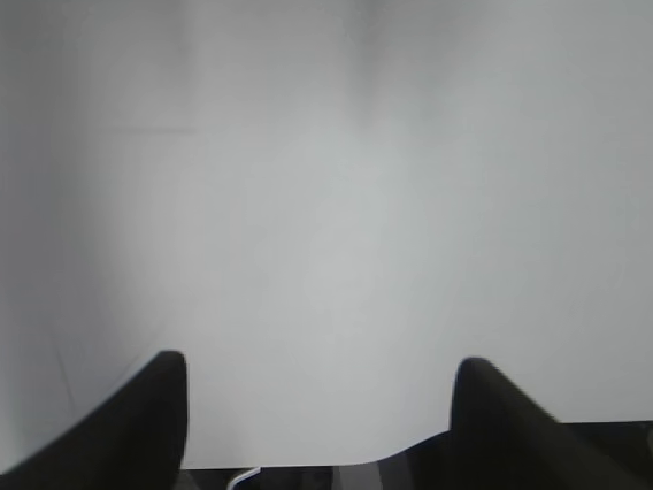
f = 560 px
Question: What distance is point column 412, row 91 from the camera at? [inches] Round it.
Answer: 8 in

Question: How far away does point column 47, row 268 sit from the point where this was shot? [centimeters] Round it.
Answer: 24 cm

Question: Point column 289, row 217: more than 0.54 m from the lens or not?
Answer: no

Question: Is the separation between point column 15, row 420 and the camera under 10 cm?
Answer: no

